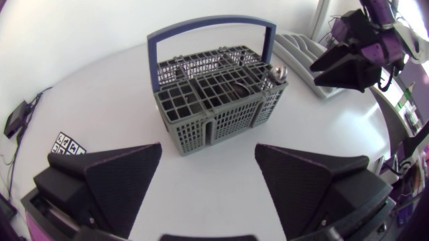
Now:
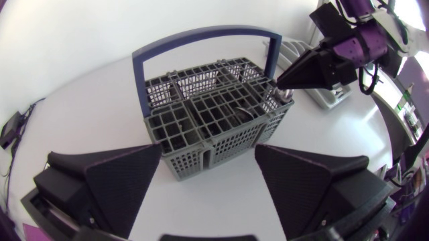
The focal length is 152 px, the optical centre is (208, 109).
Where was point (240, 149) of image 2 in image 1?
[239, 127]
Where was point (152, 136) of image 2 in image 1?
[161, 107]
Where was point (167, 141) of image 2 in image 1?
[174, 111]
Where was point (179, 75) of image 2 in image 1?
[185, 59]
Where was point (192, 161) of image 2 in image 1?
[196, 132]
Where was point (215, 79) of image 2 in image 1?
[217, 63]
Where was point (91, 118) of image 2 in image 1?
[100, 101]
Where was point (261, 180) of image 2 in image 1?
hidden
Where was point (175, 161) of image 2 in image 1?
[180, 130]
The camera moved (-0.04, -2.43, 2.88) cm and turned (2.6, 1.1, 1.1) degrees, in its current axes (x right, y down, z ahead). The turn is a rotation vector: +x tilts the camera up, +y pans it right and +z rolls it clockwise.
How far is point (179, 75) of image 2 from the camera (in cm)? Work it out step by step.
Same point in image 1: (185, 59)
Lens distortion: small
With the camera's turn undone = (185, 59) rotated by (-2.6, -1.1, -1.1) degrees = (181, 67)
Shift in y = 67 - 75 = -8 px, too small to triangulate
Estimated depth: about 24.9 cm
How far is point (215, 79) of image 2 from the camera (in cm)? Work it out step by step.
Same point in image 1: (217, 63)
Lens distortion: small
With the camera's turn undone = (217, 63) rotated by (-2.6, -1.1, -1.1) degrees = (213, 70)
Shift in y = 70 - 79 = -9 px, too small to triangulate
Estimated depth: about 25.6 cm
